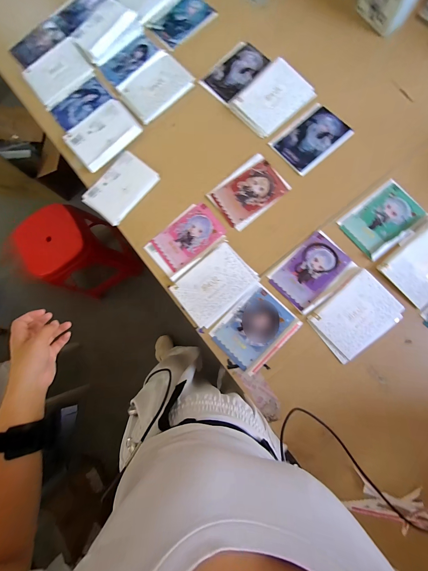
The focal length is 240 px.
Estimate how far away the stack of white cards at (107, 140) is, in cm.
66.4
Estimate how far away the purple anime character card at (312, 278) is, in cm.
57.0
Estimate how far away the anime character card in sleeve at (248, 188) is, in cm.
61.4
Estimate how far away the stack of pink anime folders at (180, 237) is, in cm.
60.7
